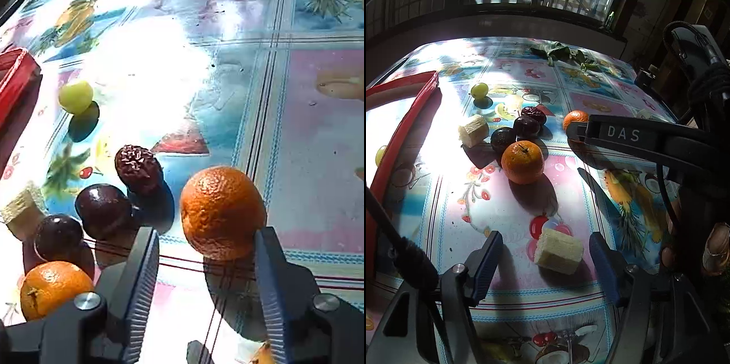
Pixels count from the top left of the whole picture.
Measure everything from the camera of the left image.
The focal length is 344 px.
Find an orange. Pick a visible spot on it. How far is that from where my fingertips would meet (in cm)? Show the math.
Where the fingertips would meet: pixel (206, 247), depth ≈ 12.9 cm
Orange: pixel (222, 211), depth ≈ 12.0 cm
Ahead = object depth - fingertip depth = 12.0 - 12.9 = -0.9 cm
Right of the fingertips ≈ 0.5 cm
Down from the fingertips ≈ -1.5 cm
Total distance = √(ahead² + right² + down²) = √((-0.9)² + 0.5² + (-1.5)²) = 1.8 cm
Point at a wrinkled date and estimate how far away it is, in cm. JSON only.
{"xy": [138, 167], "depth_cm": 16.3}
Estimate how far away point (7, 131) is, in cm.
25.4
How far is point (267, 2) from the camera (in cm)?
24.5
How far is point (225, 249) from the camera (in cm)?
12.4
